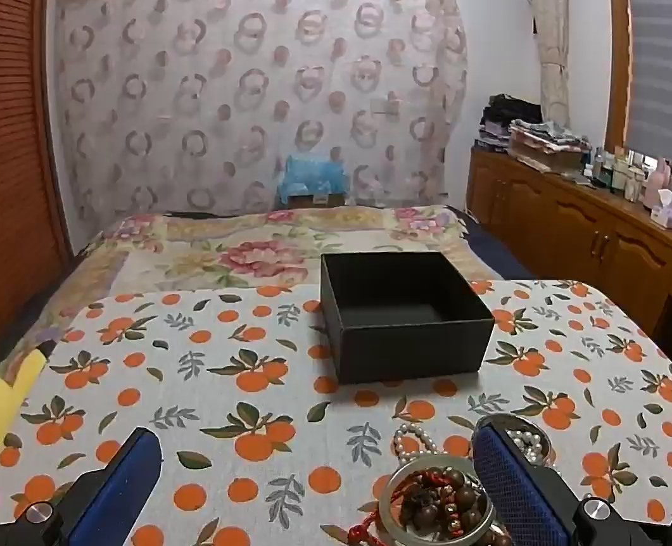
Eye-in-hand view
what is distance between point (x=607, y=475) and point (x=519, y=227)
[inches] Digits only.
74.2

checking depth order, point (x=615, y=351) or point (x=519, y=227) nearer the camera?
point (x=615, y=351)

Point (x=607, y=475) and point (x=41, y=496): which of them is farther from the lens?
point (x=607, y=475)

